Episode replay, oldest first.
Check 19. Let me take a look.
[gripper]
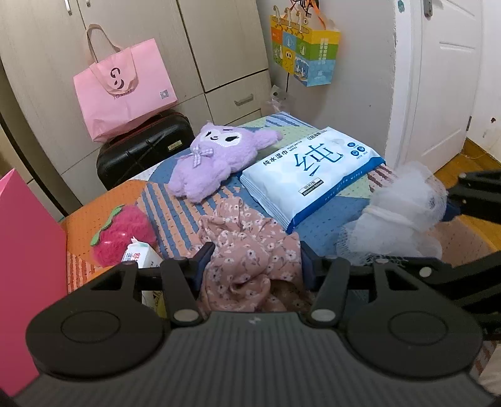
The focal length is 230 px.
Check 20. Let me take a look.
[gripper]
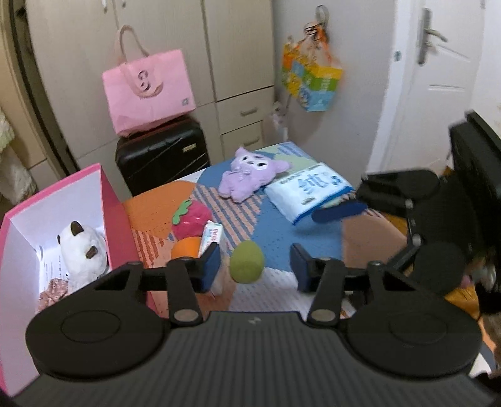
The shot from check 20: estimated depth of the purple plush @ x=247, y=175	35.8 centimeters
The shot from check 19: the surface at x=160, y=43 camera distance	67.7 centimeters
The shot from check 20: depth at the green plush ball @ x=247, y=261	24.8 centimeters
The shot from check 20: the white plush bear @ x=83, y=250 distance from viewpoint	22.7 centimeters
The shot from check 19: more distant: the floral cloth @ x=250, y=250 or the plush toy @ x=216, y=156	the plush toy
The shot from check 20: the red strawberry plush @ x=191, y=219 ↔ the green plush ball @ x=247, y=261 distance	9.5 centimeters
